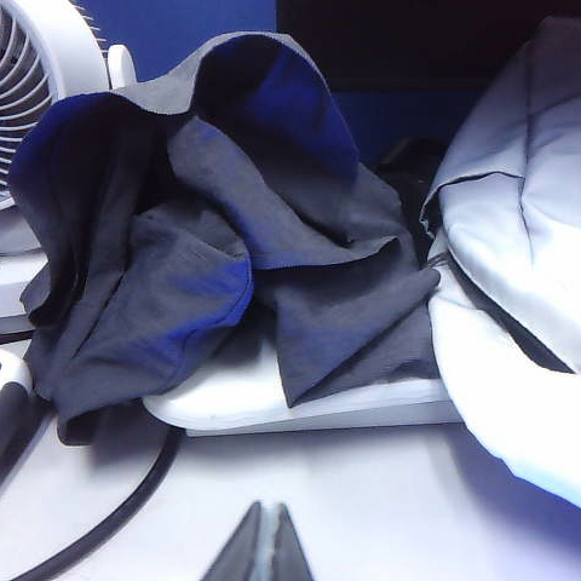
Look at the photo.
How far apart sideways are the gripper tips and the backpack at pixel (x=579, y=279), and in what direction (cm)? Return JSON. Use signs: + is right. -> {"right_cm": 16}
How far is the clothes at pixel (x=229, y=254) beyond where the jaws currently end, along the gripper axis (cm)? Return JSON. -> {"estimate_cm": 21}
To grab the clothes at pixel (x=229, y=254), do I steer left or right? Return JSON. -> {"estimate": "left"}
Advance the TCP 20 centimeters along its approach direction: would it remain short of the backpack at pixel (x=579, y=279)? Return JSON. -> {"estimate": true}
